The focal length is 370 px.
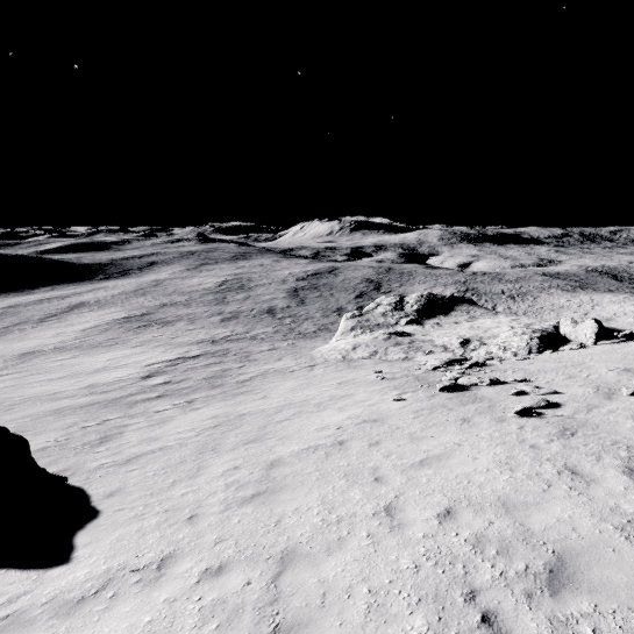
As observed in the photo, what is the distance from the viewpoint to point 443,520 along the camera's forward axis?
656 centimetres

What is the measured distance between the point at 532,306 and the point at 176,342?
53.0m

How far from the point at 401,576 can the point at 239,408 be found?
42.4 ft

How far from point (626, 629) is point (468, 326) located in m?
35.5

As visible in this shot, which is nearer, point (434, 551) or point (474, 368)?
point (434, 551)

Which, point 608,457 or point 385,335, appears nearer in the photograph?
point 608,457

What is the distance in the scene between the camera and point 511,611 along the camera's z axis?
4.47m

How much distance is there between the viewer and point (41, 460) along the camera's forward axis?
13.3 m

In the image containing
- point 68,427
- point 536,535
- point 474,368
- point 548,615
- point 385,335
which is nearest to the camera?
point 548,615

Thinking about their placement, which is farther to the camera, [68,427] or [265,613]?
[68,427]

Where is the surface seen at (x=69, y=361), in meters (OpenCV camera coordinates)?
(-23.90, 4.39, 37.21)

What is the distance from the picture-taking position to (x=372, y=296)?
240 ft

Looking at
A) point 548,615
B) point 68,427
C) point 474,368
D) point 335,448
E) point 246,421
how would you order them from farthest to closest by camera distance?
1. point 474,368
2. point 68,427
3. point 246,421
4. point 335,448
5. point 548,615

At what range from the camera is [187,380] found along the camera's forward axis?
83.7 feet

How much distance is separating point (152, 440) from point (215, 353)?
2332 centimetres

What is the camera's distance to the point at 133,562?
6703 millimetres

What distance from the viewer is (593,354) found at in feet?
67.4

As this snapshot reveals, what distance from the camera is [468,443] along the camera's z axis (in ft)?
32.6

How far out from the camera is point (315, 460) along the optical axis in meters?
10.2

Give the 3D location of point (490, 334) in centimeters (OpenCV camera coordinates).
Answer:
(1577, 167, 3303)

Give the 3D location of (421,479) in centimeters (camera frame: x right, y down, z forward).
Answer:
(237, 369, 824)

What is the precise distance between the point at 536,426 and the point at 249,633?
9.30 metres

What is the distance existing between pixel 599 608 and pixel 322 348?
106 ft
